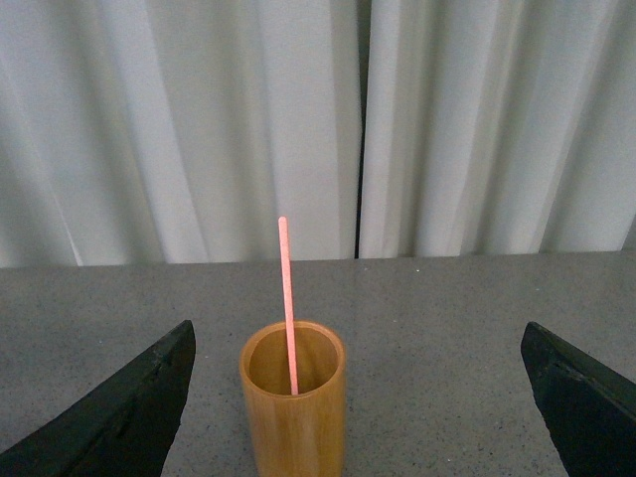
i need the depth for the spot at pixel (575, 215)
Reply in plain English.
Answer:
Somewhere near 66.6 centimetres.
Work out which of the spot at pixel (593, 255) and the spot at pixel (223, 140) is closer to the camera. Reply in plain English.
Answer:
The spot at pixel (223, 140) is closest.
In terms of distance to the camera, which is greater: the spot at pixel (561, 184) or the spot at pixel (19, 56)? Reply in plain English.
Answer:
It would be the spot at pixel (561, 184).
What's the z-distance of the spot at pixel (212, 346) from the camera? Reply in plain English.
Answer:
Somewhere near 49.2 centimetres.
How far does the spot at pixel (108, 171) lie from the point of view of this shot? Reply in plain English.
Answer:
Close to 60.2 centimetres.
